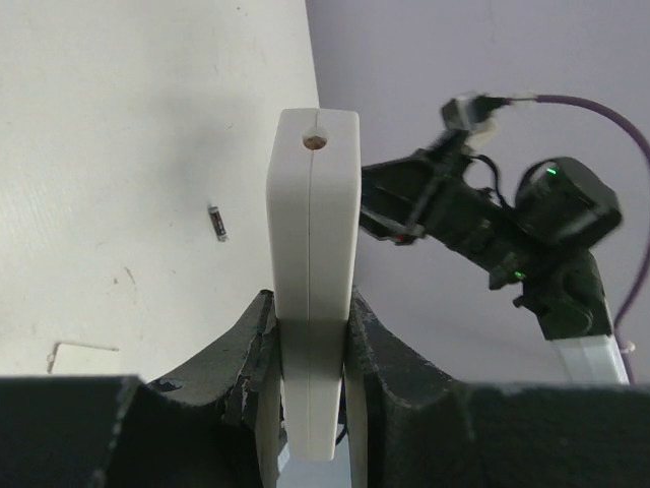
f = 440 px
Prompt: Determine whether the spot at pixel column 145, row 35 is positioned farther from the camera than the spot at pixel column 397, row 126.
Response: No

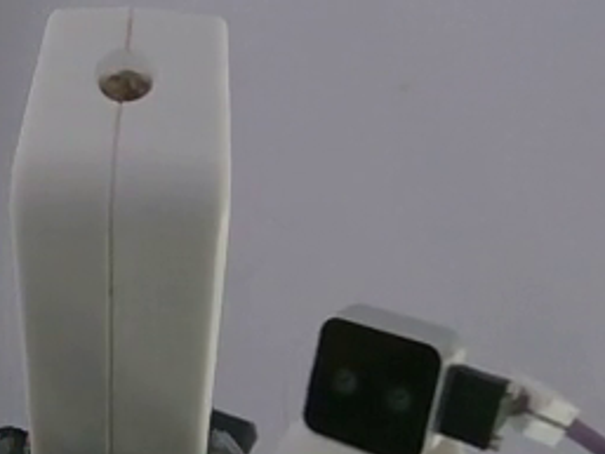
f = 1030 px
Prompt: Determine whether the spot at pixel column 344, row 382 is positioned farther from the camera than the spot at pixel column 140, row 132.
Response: Yes

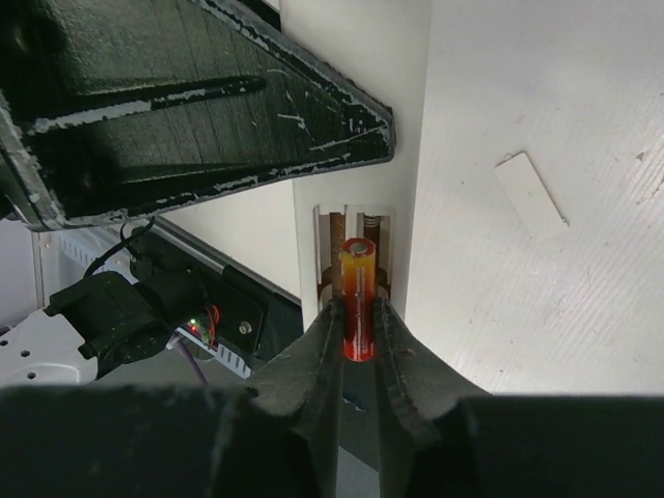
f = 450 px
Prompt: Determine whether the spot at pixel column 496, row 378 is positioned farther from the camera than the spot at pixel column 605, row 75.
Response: Yes

